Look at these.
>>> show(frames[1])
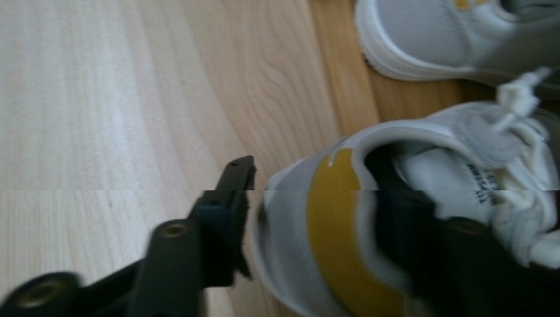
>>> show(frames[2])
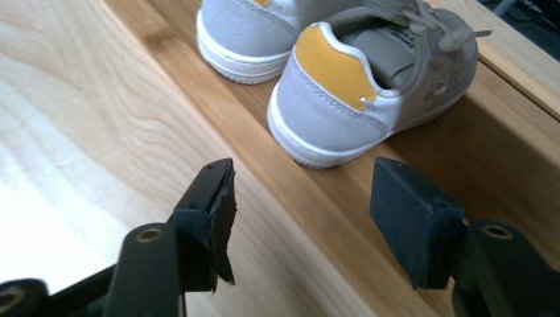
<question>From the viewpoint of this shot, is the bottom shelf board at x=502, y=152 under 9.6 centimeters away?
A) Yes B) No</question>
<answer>B</answer>
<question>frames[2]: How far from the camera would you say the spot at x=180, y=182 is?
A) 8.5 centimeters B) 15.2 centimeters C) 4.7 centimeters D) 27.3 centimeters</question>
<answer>B</answer>
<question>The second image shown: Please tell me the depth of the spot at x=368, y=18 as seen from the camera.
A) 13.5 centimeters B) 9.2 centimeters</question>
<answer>A</answer>
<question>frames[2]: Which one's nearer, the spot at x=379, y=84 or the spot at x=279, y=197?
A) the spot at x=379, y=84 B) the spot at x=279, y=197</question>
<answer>A</answer>
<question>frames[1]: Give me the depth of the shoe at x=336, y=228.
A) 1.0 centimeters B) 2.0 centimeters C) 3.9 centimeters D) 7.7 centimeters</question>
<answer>D</answer>
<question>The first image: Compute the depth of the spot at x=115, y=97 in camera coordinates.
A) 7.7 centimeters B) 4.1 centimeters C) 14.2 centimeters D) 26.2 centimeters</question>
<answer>C</answer>
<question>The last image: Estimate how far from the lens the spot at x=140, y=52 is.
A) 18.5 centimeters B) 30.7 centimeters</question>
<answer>A</answer>
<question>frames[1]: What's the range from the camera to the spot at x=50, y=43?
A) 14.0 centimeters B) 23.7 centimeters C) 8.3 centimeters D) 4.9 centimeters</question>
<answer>A</answer>
